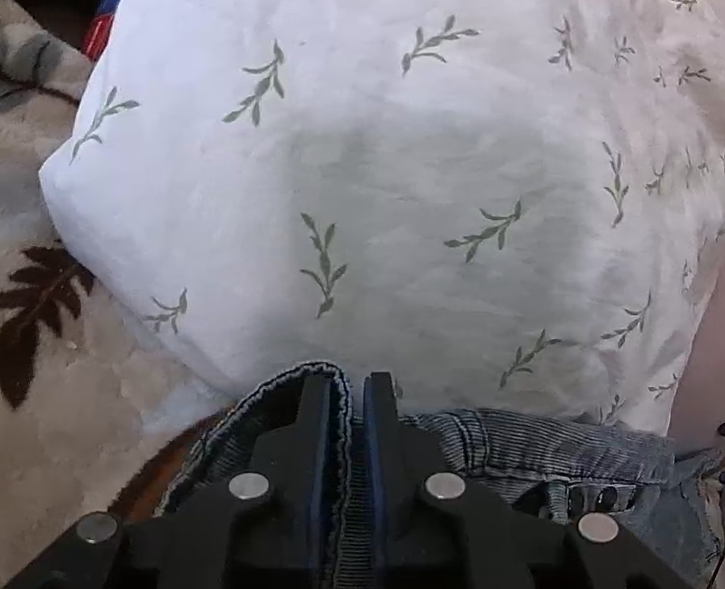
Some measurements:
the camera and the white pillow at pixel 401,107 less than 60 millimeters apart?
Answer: no
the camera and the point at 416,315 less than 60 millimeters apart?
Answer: no
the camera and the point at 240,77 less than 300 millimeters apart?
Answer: yes
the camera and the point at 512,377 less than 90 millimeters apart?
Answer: no
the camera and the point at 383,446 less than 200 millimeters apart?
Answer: yes
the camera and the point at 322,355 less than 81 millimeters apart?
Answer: no
